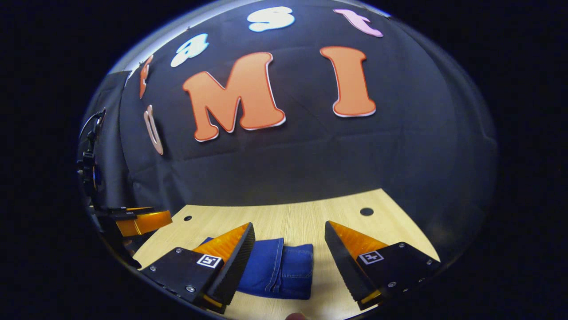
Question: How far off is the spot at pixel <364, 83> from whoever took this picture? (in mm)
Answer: 351 mm

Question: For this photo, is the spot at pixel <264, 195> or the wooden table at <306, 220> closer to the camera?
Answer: The wooden table at <306, 220>

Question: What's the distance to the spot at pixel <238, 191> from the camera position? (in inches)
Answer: 24.2 in

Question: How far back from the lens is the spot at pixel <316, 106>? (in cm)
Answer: 41.0 cm

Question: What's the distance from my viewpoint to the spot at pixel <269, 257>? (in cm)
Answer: 29.1 cm

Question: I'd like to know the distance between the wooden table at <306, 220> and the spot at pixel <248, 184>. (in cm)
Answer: 29.3 cm

